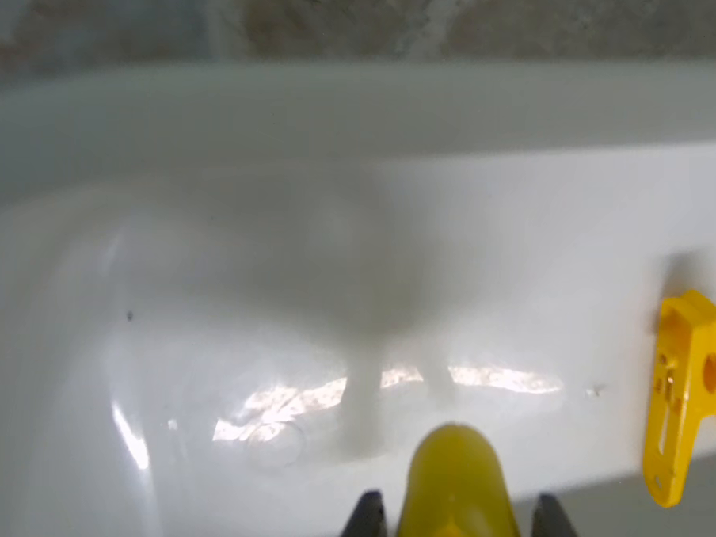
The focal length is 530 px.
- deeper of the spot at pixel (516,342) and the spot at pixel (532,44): the spot at pixel (516,342)
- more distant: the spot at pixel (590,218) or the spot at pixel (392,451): the spot at pixel (392,451)
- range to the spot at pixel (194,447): 12.7 centimetres
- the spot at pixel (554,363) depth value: 12.9 centimetres
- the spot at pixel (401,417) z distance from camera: 13.1 centimetres
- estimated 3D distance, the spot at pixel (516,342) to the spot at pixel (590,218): 3.3 centimetres
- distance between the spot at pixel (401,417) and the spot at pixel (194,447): 4.5 centimetres
